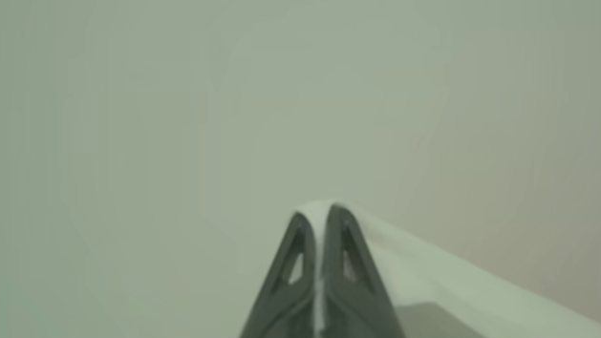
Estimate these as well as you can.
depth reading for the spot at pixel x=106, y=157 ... 29.7 centimeters.
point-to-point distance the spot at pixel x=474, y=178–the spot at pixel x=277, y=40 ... 17.0 centimeters.
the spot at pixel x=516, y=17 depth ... 33.7 centimeters.
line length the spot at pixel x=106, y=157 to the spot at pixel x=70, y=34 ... 7.8 centimeters.
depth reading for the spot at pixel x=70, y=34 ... 29.6 centimeters.
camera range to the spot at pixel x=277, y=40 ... 31.3 centimeters.
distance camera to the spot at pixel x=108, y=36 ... 29.9 centimeters.
